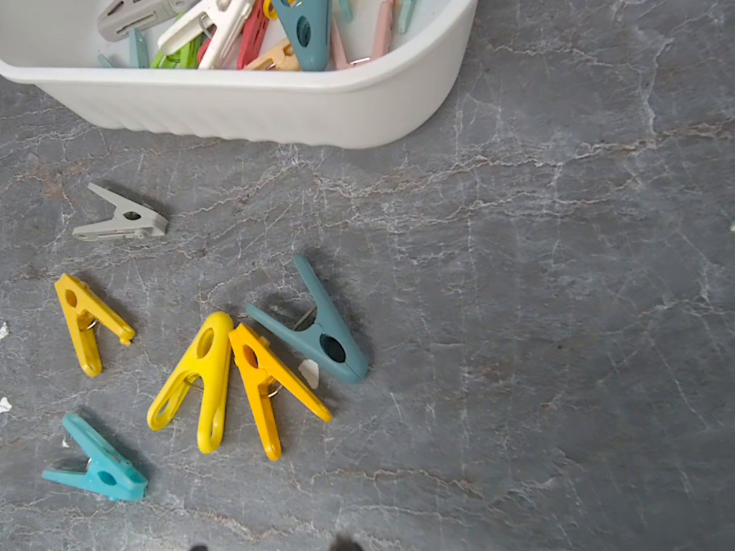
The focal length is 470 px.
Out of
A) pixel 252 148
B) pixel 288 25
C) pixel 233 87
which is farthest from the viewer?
pixel 252 148

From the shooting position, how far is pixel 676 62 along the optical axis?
8.74 inches

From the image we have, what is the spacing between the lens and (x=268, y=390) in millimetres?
207

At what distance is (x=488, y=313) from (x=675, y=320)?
6.0 cm

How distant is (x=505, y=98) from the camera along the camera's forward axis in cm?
22.9

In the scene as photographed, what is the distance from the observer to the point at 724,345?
0.626 feet

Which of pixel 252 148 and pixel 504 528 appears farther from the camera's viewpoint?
pixel 252 148

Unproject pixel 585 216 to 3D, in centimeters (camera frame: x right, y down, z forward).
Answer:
(8.1, -2.0, 21.0)

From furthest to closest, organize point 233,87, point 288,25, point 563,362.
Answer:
point 288,25 > point 563,362 > point 233,87

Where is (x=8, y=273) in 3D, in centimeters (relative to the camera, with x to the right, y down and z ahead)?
(-21.8, -0.3, 25.1)

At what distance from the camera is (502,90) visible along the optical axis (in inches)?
9.08

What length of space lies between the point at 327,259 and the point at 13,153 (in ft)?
0.756

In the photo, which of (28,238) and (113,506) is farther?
(28,238)

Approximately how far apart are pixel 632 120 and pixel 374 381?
5.48 inches

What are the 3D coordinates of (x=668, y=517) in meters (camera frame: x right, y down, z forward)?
(0.096, 0.076, 0.178)

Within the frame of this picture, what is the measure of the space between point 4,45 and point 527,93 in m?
0.252

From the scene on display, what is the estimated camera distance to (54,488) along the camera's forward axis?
0.210 metres

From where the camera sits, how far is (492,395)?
0.196 meters

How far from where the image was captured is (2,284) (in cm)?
25.0

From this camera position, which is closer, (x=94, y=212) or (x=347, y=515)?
(x=347, y=515)

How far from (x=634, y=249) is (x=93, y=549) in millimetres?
261

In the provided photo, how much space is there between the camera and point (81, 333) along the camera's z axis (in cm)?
22.2
